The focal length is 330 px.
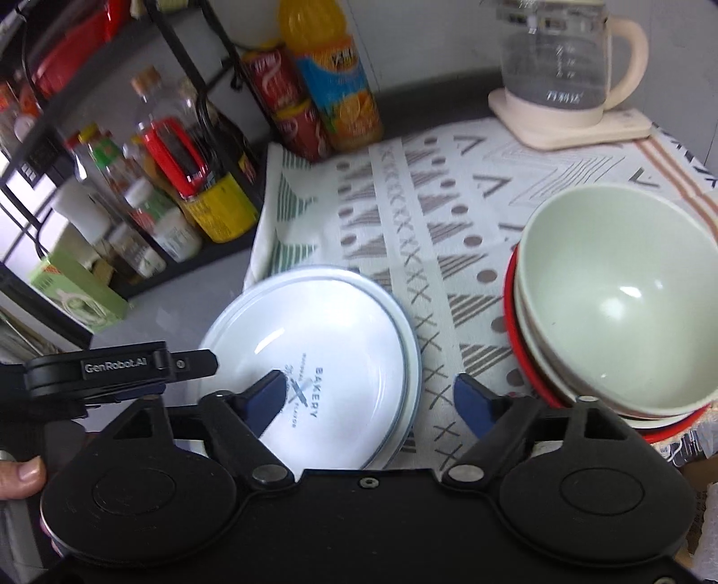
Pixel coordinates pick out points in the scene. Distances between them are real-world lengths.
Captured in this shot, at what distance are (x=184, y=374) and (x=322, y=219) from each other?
0.253m

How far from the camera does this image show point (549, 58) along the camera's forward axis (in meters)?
0.246

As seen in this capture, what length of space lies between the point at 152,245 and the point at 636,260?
0.577 m

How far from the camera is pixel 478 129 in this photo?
0.379 metres

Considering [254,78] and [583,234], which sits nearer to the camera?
[583,234]

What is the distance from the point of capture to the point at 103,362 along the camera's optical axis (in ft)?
0.405

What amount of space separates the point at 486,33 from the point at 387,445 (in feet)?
1.753

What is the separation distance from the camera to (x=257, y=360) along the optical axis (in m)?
0.279

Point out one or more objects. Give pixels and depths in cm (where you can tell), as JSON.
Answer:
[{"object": "patterned cloth", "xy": [403, 216], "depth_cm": 33.5}, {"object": "glass kettle", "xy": [560, 63]}, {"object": "larger white plate", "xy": [225, 328], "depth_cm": 28.1}, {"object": "orange juice bottle", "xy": [337, 77], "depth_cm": 33.4}, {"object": "white blue-rimmed Bakery plate", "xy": [332, 360], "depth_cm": 26.0}]

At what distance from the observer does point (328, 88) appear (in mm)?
347

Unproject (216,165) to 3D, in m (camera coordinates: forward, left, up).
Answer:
(0.310, 0.162, 0.140)

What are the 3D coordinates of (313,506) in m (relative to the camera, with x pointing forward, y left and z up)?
(0.048, 0.009, -0.036)

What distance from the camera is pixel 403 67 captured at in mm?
407

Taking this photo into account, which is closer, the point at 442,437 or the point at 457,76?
the point at 442,437

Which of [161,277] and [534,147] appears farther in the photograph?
[161,277]

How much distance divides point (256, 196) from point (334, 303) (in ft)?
0.524

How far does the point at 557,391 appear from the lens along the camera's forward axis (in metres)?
0.135

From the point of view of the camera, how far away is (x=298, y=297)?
11.01 inches
